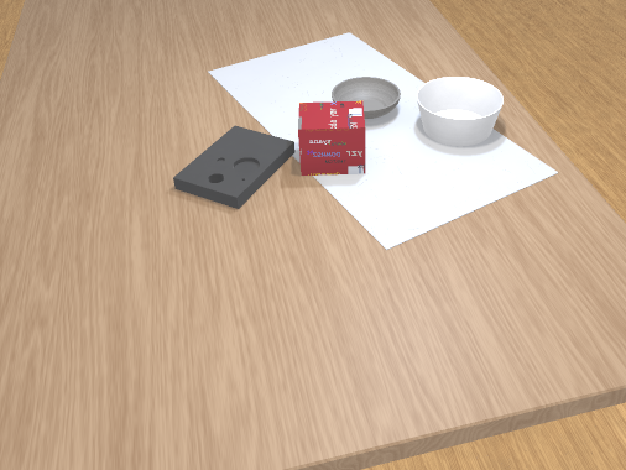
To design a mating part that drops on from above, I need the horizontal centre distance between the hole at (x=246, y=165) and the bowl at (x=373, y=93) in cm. 23
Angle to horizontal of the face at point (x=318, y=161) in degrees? 90
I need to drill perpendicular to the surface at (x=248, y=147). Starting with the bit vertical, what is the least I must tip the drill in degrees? 0
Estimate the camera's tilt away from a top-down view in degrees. 49
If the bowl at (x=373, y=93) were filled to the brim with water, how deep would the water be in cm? 3
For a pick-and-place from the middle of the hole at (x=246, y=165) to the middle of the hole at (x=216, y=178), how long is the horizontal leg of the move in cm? 5
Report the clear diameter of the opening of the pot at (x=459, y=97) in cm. 12
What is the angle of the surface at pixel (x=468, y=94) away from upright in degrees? 13
